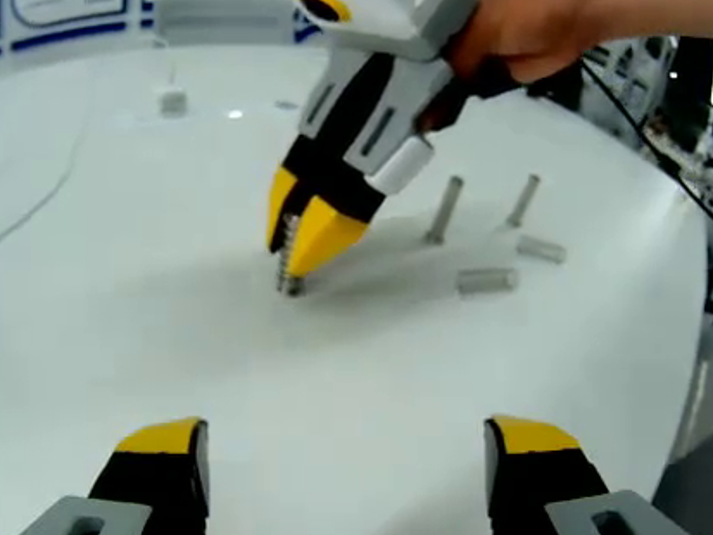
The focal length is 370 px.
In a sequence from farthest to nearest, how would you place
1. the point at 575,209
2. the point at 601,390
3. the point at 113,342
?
1. the point at 575,209
2. the point at 601,390
3. the point at 113,342

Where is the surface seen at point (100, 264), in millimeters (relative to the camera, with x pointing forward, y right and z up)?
(201, -169, 0)

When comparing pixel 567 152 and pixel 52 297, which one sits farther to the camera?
pixel 567 152

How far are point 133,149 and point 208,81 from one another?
11.48 inches

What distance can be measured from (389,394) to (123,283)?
0.173 m

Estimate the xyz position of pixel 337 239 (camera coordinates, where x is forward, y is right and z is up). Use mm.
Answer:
(183, -9, 14)

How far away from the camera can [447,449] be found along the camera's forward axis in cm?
16.8

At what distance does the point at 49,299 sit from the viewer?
0.168 meters

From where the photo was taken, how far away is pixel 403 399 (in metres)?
0.186

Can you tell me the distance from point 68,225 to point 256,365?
0.192 m

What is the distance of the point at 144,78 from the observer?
0.512m

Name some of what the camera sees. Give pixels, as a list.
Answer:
- spring (287,282)

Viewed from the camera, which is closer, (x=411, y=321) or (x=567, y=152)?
(x=411, y=321)

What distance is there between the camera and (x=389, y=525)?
0.133 meters

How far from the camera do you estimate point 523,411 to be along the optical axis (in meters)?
0.193

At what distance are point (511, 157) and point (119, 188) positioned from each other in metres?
0.551

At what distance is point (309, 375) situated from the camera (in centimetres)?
18.6

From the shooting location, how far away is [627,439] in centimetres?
18.3
